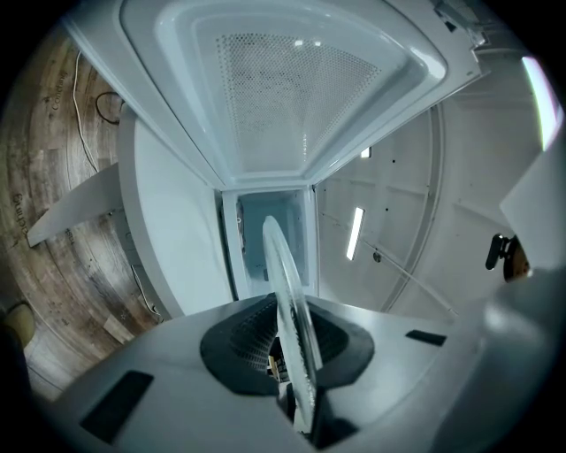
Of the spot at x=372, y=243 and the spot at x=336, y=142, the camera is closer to the spot at x=336, y=142.
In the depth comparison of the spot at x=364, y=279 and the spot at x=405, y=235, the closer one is the spot at x=405, y=235.
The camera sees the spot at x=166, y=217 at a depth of 12 cm.
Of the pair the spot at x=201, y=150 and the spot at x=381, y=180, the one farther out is the spot at x=381, y=180.
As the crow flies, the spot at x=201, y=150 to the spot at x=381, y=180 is 336 cm.
